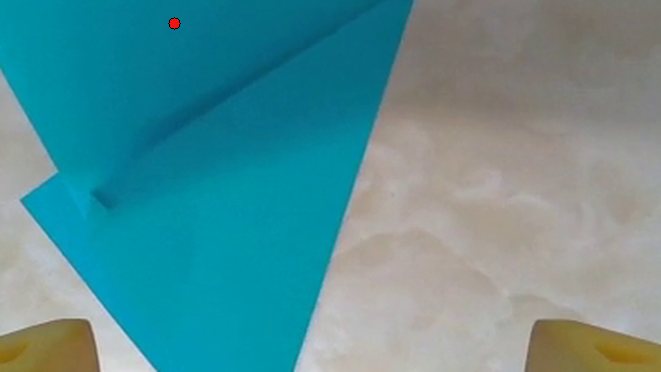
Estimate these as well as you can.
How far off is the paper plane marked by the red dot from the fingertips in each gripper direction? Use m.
0.030 m left, 0.022 m up, 0.073 m forward.
